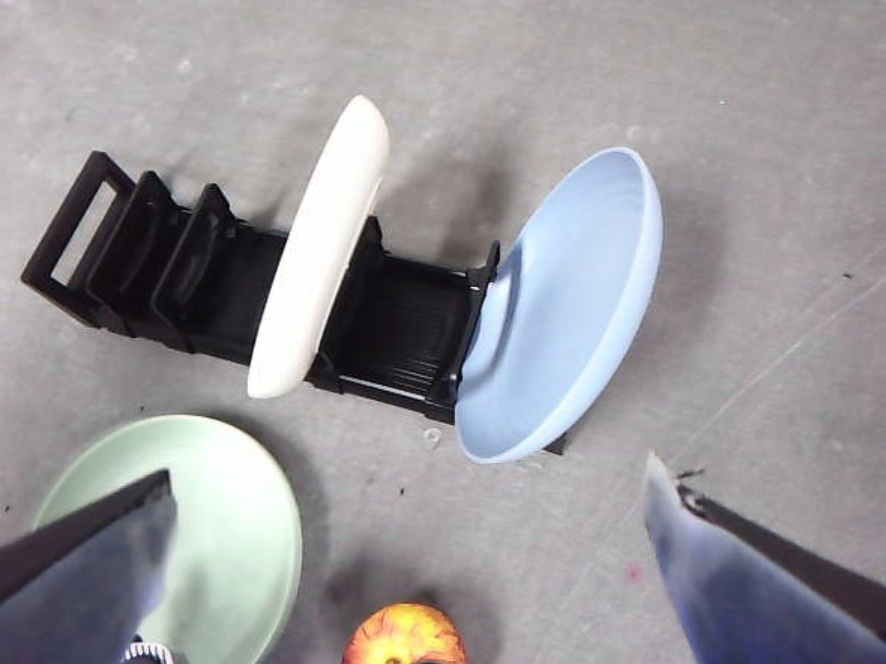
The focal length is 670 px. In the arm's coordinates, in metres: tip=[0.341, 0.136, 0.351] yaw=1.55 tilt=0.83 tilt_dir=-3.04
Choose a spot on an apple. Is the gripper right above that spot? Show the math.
Apple: at (398, 648)
Spot straight below the gripper: (480, 625)
Offset right in the picture ≈ -0.043 m
Offset up in the picture ≈ -0.017 m
Picture right, in the arm's axes = (cos(yaw), sin(yaw)) = (cos(1.55), sin(1.55)) = (0.021, 1.000)
Picture up, in the arm's axes = (-sin(yaw), cos(yaw)) = (-1.000, 0.021)
Move = offset right · picture right + offset up · picture up = -0.043 · (0.021, 1.000) + (-0.017) · (-1.000, 0.021) = (0.016, -0.043) m
Goal = tip + move = (0.341, 0.136) + (0.016, -0.043) = (0.357, 0.093) m
Length of the move = √(0.016² + (-0.043)²) = 0.046 m
Lined up (within 0.02 m)? 0.046 ≥ 0.02, so no
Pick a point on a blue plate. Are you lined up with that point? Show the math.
Blue plate: at (563, 301)
Spot straight below the gripper: (480, 625)
Offset right in the picture ≈ 0.062 m
Offset up in the picture ≈ 0.185 m
Picture right, in the arm's axes = (cos(yaw), sin(yaw)) = (cos(1.55), sin(1.55)) = (0.021, 1.000)
Picture up, in the arm's axes = (-sin(yaw), cos(yaw)) = (-1.000, 0.021)
Move = offset right · picture right + offset up · picture up = 0.062 · (0.021, 1.000) + 0.185 · (-1.000, 0.021) = (-0.184, 0.066) m
Goal = tip + move = (0.341, 0.136) + (-0.184, 0.066) = (0.157, 0.202) m
Length of the move = √((-0.184)² + 0.066²) = 0.195 m
Lined up (within 0.02 m)? 0.195 ≥ 0.02, so no
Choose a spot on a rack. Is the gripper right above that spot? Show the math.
Rack: at (197, 271)
Spot straight below the gripper: (480, 625)
Offset right in the picture ≈ -0.210 m
Offset up in the picture ≈ 0.256 m
Picture right, in the arm's axes = (cos(yaw), sin(yaw)) = (cos(1.55), sin(1.55)) = (0.021, 1.000)
Picture up, in the arm's axes = (-sin(yaw), cos(yaw)) = (-1.000, 0.021)
Move = offset right · picture right + offset up · picture up = -0.210 · (0.021, 1.000) + 0.256 · (-1.000, 0.021) = (-0.260, -0.205) m
Goal = tip + move = (0.341, 0.136) + (-0.260, -0.205) = (0.081, -0.069) m
Length of the move = √((-0.260)² + (-0.205)²) = 0.331 m
Lined up (within 0.02 m)? 0.331 ≥ 0.02, so no
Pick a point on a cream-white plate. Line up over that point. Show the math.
Cream-white plate: at (323, 248)
Spot straight below the gripper: (480, 625)
Offset right in the picture ≈ -0.066 m
Offset up in the picture ≈ 0.163 m
Picture right, in the arm's axes = (cos(yaw), sin(yaw)) = (cos(1.55), sin(1.55)) = (0.021, 1.000)
Picture up, in the arm's axes = (-sin(yaw), cos(yaw)) = (-1.000, 0.021)
Move = offset right · picture right + offset up · picture up = -0.066 · (0.021, 1.000) + 0.163 · (-1.000, 0.021) = (-0.164, -0.063) m
Goal = tip + move = (0.341, 0.136) + (-0.164, -0.063) = (0.177, 0.073) m
Length of the move = √((-0.164)² + (-0.063)²) = 0.176 m
Lined up before moving (within 0.02 m)? 0.176 ≥ 0.02, so no
